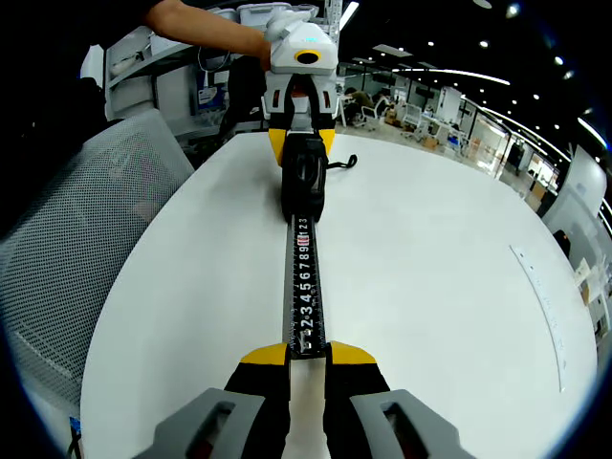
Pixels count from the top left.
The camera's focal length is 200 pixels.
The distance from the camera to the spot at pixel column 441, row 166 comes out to 45.6 centimeters.
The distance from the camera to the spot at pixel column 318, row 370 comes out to 11.6 centimeters.
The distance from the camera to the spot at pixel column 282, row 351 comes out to 9.0 centimeters.
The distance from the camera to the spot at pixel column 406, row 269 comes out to 18.5 centimeters.
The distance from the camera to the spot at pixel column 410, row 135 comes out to 356.9 centimeters.
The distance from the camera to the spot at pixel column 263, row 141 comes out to 45.5 centimeters.
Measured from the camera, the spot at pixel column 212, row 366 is 11.0 centimeters away.
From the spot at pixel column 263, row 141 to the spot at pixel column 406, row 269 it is 44.6 centimeters.
